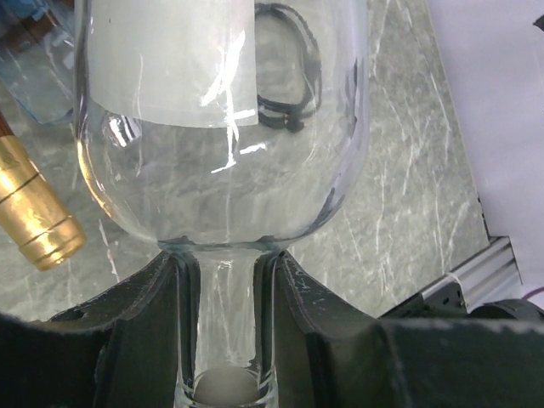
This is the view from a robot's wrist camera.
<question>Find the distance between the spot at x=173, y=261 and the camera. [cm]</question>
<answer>11.4 centimeters.</answer>
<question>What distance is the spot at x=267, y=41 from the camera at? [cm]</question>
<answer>10.3 centimeters.</answer>
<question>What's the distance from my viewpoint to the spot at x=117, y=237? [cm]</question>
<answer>32.0 centimeters.</answer>
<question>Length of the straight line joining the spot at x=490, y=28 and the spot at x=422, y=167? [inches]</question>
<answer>10.6 inches.</answer>
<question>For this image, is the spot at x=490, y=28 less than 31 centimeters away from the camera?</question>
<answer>No.</answer>
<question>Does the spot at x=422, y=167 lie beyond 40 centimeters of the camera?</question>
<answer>Yes.</answer>
